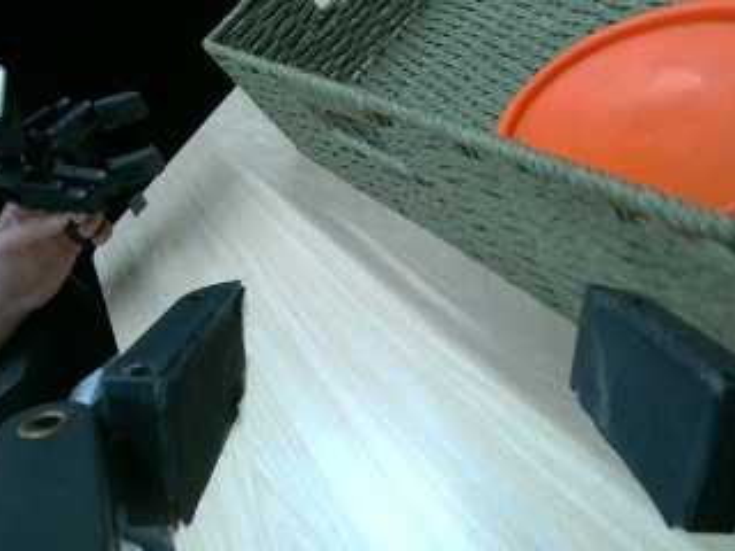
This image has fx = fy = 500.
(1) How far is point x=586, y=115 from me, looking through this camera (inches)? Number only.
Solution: 10.5
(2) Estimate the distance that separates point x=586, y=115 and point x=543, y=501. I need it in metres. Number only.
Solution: 0.193
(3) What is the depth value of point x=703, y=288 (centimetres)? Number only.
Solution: 12.2
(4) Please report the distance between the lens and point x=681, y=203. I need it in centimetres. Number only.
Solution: 11.0
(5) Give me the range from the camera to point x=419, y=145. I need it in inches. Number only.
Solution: 7.7
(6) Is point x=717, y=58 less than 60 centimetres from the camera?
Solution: yes
